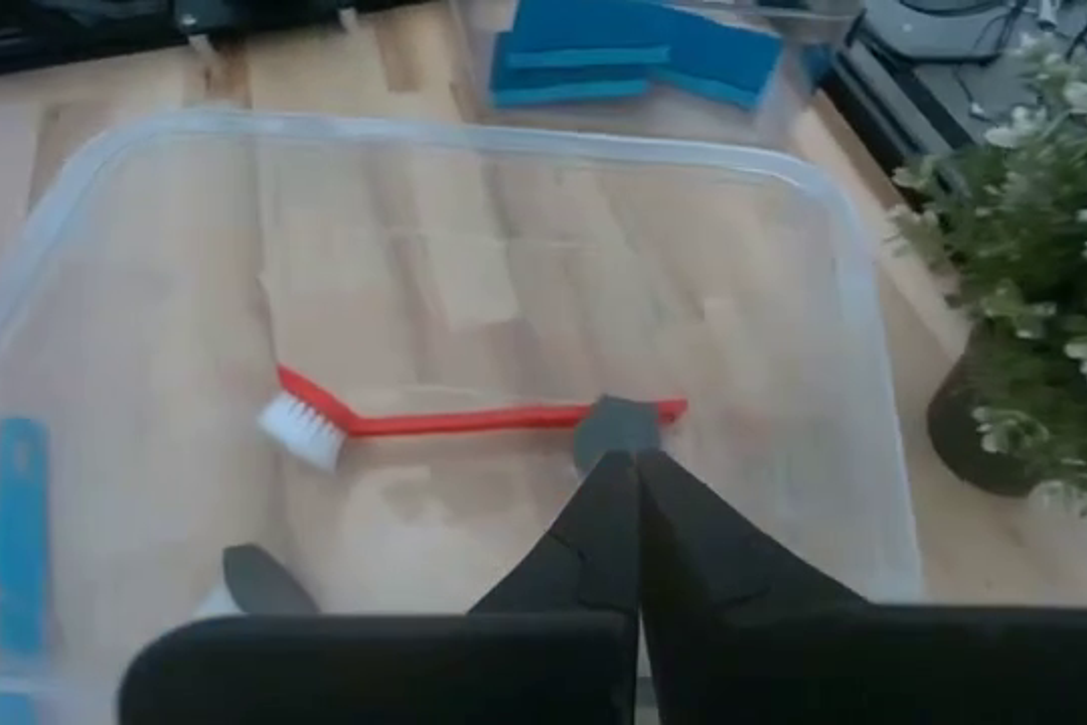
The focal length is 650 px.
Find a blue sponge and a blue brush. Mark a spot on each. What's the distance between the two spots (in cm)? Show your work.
Blue sponge: at (570, 33), depth ≈ 42.6 cm
Blue brush: at (522, 87), depth ≈ 43.5 cm
Offset across the image ≈ 4.6 cm
Depth offset = 43.5 - 42.6 = 0.9 cm
Total distance = √(offset across the image² + depth offset²) = √(4.6² + 0.9²) = 4.7 cm
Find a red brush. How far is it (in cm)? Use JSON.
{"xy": [311, 421], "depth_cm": 29.0}
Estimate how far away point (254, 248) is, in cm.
38.2
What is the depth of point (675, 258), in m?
0.381
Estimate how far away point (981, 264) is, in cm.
21.5
